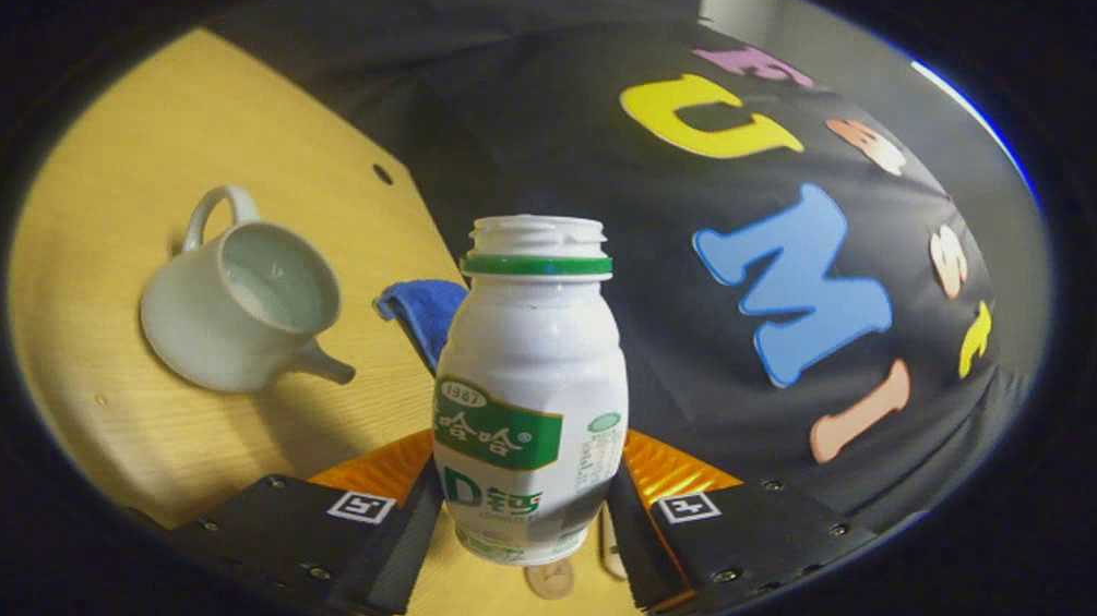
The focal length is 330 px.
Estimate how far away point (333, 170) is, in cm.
36.5
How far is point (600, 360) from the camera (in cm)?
8.3
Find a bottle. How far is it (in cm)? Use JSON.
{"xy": [531, 405], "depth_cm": 7.7}
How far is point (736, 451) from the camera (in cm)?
41.4
